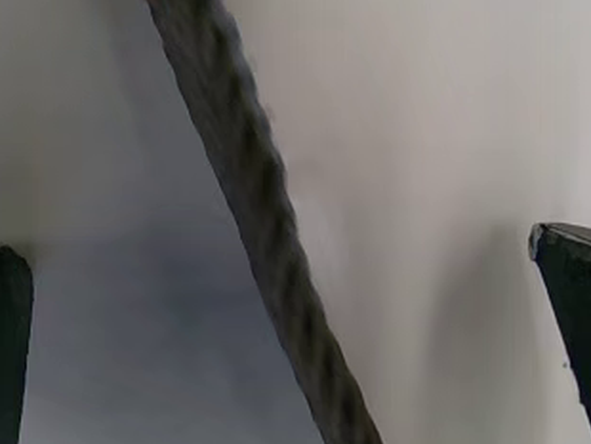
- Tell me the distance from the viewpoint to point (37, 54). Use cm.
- ~8.9 cm
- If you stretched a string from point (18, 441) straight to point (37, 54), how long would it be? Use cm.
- ~4.8 cm
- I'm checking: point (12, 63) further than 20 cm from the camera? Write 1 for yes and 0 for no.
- 0
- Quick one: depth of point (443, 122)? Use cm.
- ~10.6 cm
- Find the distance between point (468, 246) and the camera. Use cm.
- ~10.5 cm
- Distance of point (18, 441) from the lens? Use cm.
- ~8.9 cm
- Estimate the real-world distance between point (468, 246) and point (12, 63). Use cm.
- ~6.5 cm
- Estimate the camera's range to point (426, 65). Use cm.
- ~10.8 cm
